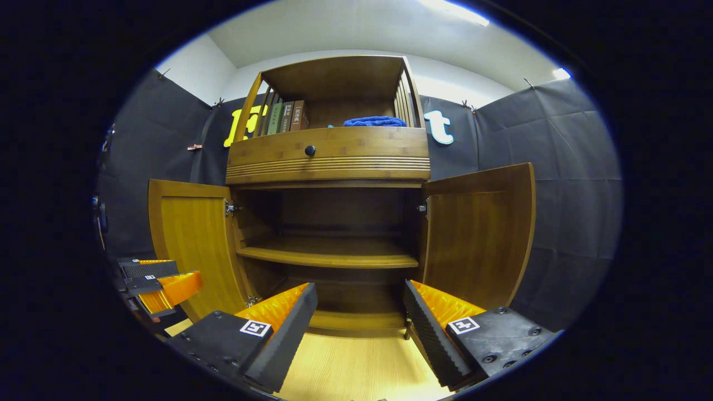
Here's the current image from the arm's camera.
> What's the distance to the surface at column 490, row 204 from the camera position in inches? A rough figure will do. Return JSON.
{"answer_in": 8}
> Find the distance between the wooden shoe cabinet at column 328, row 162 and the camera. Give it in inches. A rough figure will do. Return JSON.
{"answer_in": 15}
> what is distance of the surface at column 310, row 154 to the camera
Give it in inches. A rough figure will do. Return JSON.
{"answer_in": 15}
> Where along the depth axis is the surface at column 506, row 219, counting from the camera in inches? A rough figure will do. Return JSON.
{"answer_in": 7}
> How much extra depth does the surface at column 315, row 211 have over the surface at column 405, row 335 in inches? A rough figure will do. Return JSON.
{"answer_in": 12}
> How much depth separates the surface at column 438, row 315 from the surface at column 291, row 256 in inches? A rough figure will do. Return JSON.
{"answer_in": 15}
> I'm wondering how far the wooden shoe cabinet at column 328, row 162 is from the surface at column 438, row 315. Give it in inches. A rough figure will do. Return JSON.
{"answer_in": 15}
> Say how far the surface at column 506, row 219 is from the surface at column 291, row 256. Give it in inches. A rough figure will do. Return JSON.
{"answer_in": 20}
